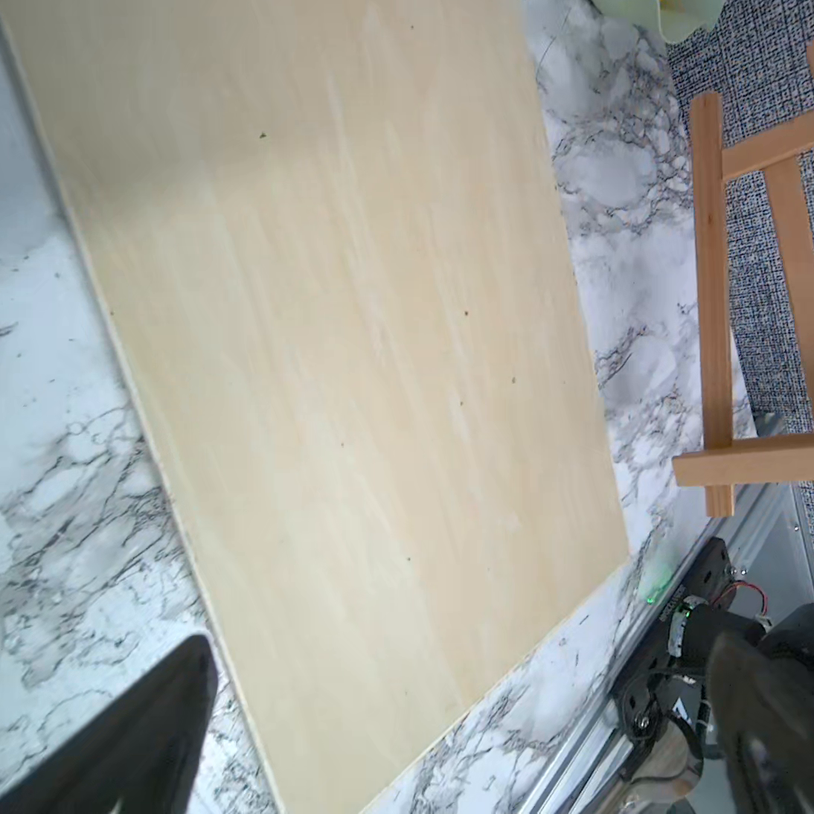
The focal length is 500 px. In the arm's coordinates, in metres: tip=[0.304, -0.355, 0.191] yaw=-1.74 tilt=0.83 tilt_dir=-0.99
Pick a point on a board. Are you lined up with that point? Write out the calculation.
Board: pixel (281, 80)
Spot straight below the gripper: (219, 513)
Offset right in the image ~ 0.023 m
Offset up in the image ~ 0.198 m
Image right, in the arm's axes = (cos(yaw), sin(yaw)) = (cos(-1.74), sin(-1.74)) = (-0.168, -0.986)
Image up, in the arm's axes = (-sin(yaw), cos(yaw)) = (0.986, -0.168)
Move = offset right * image right + offset up * image up = 0.023 * (-0.168, -0.986) + 0.198 * (0.986, -0.168) = (0.191, -0.056) m
New position = tip + move = (0.304, -0.355) + (0.191, -0.056) = (0.495, -0.411) m
Distance to move = sqrt(0.191**2 + (-0.056)**2) = 0.199 m
Lined up (within 0.02 m)? 0.199 >= 0.02, so no
